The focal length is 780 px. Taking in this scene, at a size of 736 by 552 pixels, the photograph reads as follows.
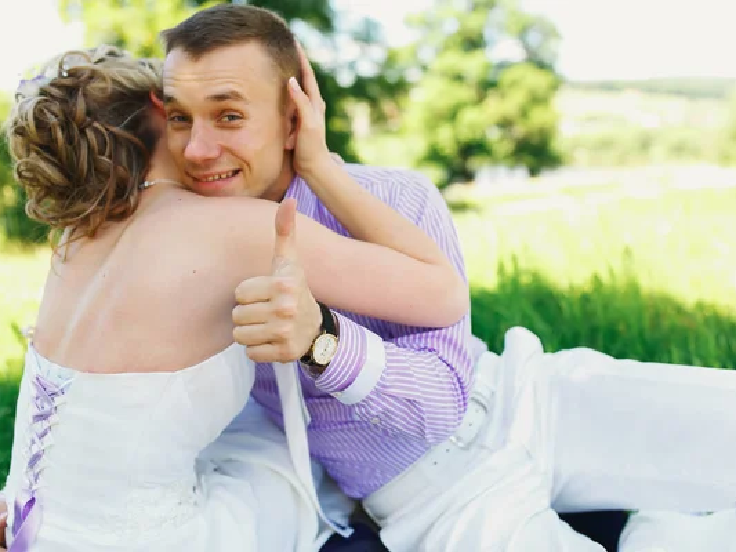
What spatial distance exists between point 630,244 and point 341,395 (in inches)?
146

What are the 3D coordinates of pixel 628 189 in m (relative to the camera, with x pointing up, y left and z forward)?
(1.36, -4.11, 12.26)

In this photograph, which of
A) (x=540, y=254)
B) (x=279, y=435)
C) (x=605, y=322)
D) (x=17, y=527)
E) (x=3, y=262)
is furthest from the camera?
(x=3, y=262)

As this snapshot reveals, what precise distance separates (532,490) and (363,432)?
1.60ft

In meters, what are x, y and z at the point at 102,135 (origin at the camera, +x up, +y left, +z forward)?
(0.38, 0.71, 2.09)

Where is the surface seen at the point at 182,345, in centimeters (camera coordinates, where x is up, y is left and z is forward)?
(-17, 45, 188)

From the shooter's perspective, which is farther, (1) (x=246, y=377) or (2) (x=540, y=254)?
(2) (x=540, y=254)

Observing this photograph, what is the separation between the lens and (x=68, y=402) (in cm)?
191

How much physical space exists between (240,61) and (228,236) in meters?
0.54

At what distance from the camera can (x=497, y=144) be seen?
3215 cm

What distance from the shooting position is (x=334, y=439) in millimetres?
2281

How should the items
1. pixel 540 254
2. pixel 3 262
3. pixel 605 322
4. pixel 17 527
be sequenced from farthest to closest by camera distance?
pixel 3 262 > pixel 540 254 > pixel 605 322 > pixel 17 527

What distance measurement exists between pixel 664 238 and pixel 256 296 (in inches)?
174

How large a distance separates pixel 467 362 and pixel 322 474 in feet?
2.14

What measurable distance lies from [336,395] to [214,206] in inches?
21.6

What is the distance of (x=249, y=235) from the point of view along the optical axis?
186cm

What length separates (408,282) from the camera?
6.46ft

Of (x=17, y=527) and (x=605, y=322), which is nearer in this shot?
(x=17, y=527)

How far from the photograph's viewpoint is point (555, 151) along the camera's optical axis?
109 feet

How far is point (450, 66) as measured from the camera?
1276 inches

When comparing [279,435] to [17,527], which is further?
[279,435]

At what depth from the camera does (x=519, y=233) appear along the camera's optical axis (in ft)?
20.3

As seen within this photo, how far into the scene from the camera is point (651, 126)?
168 feet
